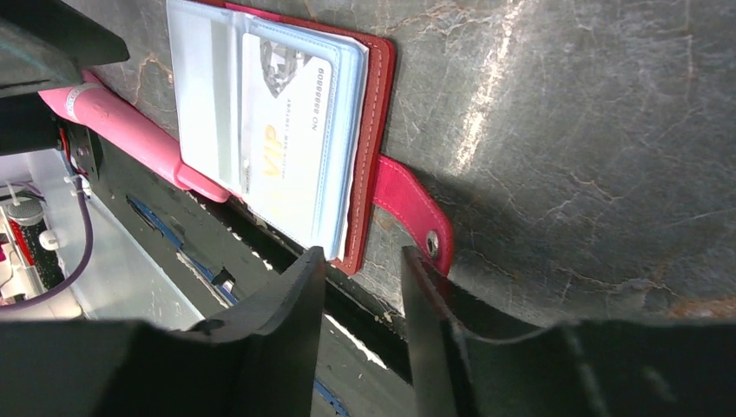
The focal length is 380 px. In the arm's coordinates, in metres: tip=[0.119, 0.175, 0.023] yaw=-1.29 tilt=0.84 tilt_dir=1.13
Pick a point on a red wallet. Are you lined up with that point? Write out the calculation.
Red wallet: at (387, 187)
Where the gripper would land if it went straight down: (387, 239)
Error right in the picture ≈ 0.001 m
Error up in the picture ≈ 0.025 m
Picture right, in the arm's axes = (cos(yaw), sin(yaw)) = (cos(-1.29), sin(-1.29)) = (0.277, -0.961)
Picture up, in the arm's axes = (-sin(yaw), cos(yaw)) = (0.961, 0.277)
Move = error right * picture right + error up * picture up = 0.001 * (0.277, -0.961) + 0.025 * (0.961, 0.277) = (0.024, 0.006) m
Target = tip + move = (0.119, 0.175) + (0.024, 0.006) = (0.143, 0.181) m
Length of the move = sqrt(0.024^2 + 0.006^2) = 0.025 m
Lined up (within 0.02 m)? 0.025 >= 0.02, so no
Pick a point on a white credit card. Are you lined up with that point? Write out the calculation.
White credit card: at (287, 76)
Where the gripper would land if it went straight down: (387, 239)
Error right in the picture ≈ -0.045 m
Error up in the picture ≈ 0.066 m
Picture right, in the arm's axes = (cos(yaw), sin(yaw)) = (cos(-1.29), sin(-1.29)) = (0.277, -0.961)
Picture up, in the arm's axes = (-sin(yaw), cos(yaw)) = (0.961, 0.277)
Move = error right * picture right + error up * picture up = -0.045 * (0.277, -0.961) + 0.066 * (0.961, 0.277) = (0.051, 0.062) m
Target = tip + move = (0.119, 0.175) + (0.051, 0.062) = (0.170, 0.237) m
Length of the move = sqrt(0.051^2 + 0.062^2) = 0.080 m
Lined up (within 0.02 m)? 0.080 >= 0.02, so no
